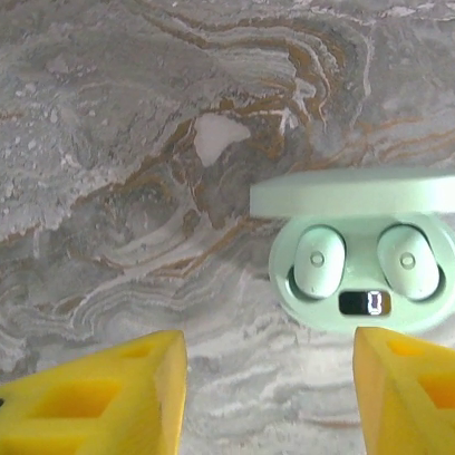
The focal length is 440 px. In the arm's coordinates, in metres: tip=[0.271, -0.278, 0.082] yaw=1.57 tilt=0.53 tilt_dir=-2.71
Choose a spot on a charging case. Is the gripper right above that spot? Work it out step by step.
Charging case: at (367, 294)
Spot straight below the gripper: (302, 302)
Error right in the picture ≈ 0.020 m
Error up in the picture ≈ 0.003 m
Picture right, in the arm's axes = (cos(yaw), sin(yaw)) = (cos(1.57), sin(1.57)) = (0.001, 1.000)
Picture up, in the arm's axes = (-sin(yaw), cos(yaw)) = (-1.000, 0.001)
Move = error right × picture right + error up × picture up = 0.020 × (0.001, 1.000) + 0.003 × (-1.000, 0.001) = (-0.003, 0.020) m
Target = tip + move = (0.271, -0.278) + (-0.003, 0.020) = (0.268, -0.258) m
Length of the move = √((-0.003)² + 0.020²) = 0.02022 m
Lined up (within 0.02 m)? 0.02022 ≥ 0.02, so no
